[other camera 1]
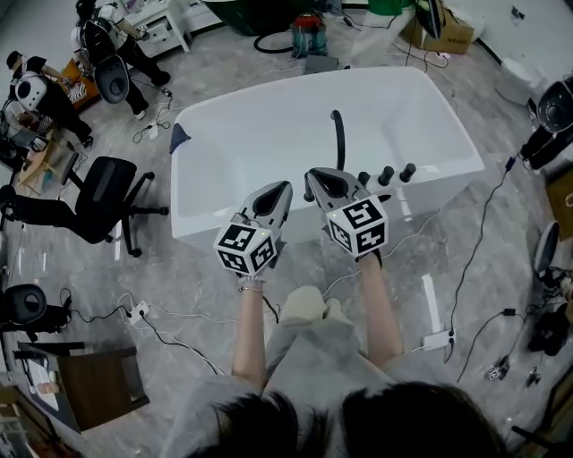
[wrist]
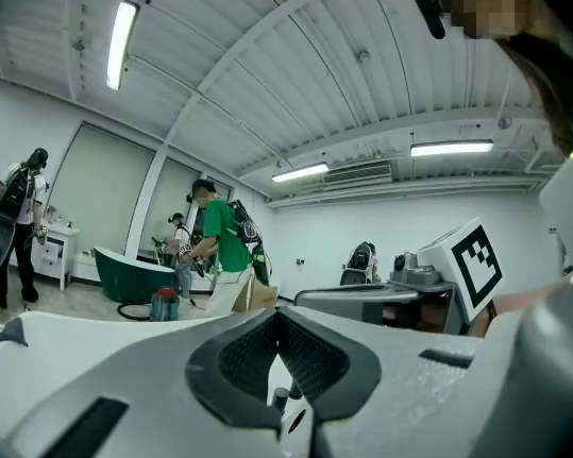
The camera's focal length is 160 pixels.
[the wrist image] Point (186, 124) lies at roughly 2.12 metres from the camera.
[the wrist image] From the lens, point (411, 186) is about 2.49 metres away.
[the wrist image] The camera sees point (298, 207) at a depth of 4.34 metres.
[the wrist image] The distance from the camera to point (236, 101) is 1.76 metres.
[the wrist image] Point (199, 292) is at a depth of 2.96 metres.
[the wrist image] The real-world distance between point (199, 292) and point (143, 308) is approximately 1.39 metres.
